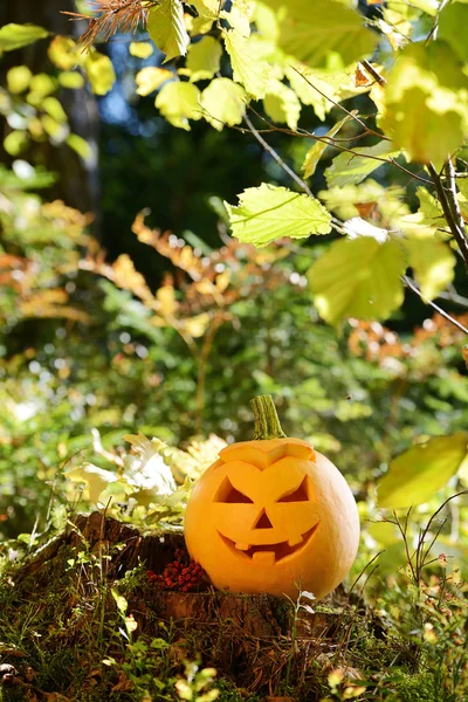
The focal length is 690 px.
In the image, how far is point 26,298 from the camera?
140 inches

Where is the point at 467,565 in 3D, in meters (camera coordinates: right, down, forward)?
(0.33, 0.31, 1.00)

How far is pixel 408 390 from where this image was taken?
368 centimetres

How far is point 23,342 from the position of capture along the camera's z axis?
4434mm

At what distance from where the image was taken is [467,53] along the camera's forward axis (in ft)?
1.69

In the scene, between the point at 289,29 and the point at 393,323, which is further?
the point at 393,323

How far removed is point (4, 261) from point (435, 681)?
299 cm

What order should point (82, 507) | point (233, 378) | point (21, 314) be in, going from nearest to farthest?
point (82, 507) → point (233, 378) → point (21, 314)

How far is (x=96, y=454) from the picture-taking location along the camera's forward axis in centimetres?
232

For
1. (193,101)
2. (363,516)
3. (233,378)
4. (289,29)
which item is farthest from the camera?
(233,378)

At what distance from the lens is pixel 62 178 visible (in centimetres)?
438

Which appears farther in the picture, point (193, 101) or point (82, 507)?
point (82, 507)

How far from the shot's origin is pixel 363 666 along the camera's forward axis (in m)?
0.96

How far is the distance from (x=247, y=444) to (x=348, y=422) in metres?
2.37

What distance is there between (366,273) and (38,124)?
7.82 ft

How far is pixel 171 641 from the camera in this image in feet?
3.21

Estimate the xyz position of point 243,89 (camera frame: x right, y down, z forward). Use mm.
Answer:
(13, -341, 904)

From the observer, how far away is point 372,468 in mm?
3242

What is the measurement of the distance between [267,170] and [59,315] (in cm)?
367

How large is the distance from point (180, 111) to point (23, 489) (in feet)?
4.70

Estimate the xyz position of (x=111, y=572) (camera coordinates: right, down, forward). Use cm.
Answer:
(-20, 36, 113)

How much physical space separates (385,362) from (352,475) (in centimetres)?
54
